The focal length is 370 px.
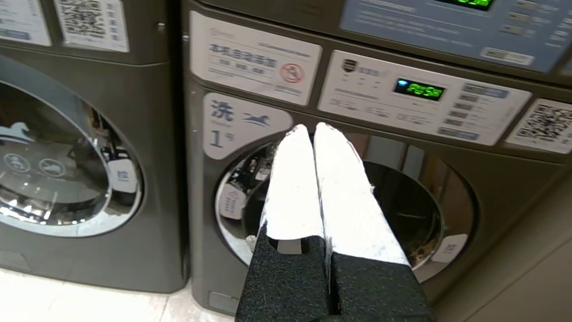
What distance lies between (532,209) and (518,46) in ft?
1.409

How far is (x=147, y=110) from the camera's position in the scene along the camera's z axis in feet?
2.190

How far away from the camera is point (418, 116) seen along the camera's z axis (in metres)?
0.554

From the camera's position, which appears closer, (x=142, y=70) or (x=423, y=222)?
(x=142, y=70)

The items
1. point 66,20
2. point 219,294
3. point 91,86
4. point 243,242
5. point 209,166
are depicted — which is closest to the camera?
point 66,20

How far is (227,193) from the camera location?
75.8 centimetres

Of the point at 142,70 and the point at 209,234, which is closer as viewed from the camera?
the point at 142,70

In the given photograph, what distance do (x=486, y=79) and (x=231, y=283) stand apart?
2.657 feet

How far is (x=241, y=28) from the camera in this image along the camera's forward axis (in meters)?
0.505

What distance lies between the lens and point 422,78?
0.509m

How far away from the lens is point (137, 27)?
55.4 centimetres

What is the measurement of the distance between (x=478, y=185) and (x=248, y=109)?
422 millimetres

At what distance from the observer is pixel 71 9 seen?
53.3 cm

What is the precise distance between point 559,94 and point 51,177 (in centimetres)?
96.7

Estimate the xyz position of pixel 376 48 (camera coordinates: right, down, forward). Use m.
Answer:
(0.121, -0.150, 0.491)

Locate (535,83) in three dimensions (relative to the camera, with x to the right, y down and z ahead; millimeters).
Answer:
(338, -104, 498)

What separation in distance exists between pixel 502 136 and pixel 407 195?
198 mm

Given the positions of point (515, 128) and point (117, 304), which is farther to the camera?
point (117, 304)

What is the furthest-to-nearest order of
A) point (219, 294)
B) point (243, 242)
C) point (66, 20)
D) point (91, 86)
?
1. point (219, 294)
2. point (243, 242)
3. point (91, 86)
4. point (66, 20)

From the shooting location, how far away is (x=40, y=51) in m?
0.583

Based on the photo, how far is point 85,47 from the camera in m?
0.576

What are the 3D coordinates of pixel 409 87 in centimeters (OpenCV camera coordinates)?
(17.4, -10.3, 52.3)

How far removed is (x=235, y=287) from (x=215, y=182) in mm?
427
